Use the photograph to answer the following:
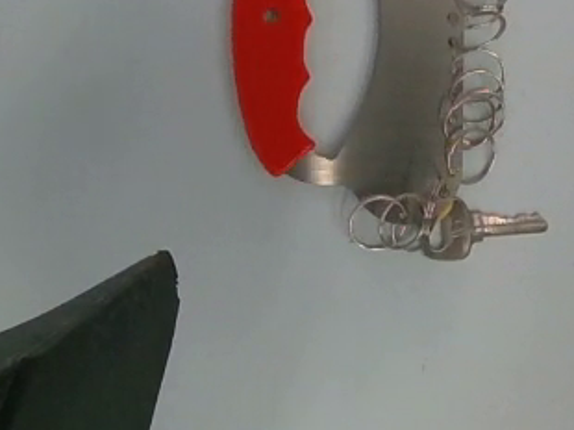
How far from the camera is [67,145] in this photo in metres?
0.264

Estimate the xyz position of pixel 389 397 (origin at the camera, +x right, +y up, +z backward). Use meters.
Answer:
(0.039, -0.069, -0.273)

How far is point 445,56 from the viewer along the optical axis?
27.4cm

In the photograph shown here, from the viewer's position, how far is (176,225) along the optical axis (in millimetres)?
267

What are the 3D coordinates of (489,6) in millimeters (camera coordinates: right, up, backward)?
(80, 83, -275)

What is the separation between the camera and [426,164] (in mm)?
273

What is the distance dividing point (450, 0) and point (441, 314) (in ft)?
0.399

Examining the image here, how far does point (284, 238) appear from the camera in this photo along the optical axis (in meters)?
0.270

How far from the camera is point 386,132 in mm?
272

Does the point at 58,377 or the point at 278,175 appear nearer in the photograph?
the point at 58,377

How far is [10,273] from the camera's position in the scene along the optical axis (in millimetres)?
263

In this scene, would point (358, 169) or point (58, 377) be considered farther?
point (358, 169)

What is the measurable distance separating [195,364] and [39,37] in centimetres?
12.7

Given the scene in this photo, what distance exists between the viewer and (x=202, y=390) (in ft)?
0.878

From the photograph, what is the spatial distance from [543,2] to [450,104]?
0.192 feet

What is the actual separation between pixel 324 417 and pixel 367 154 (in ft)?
0.324

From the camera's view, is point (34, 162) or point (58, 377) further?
point (34, 162)

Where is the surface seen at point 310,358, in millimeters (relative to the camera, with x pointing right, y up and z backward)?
(9, -53, -270)

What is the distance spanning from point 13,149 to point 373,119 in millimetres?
127

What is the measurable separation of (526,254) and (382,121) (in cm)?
7.8

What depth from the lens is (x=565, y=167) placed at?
10.94 inches
